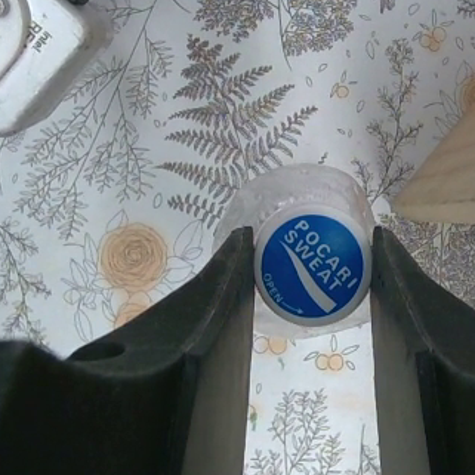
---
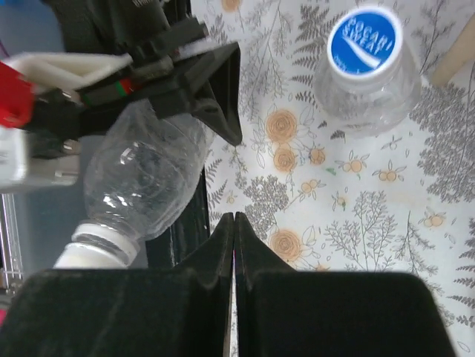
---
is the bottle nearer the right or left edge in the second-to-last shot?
right
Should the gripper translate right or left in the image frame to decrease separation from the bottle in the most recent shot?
left
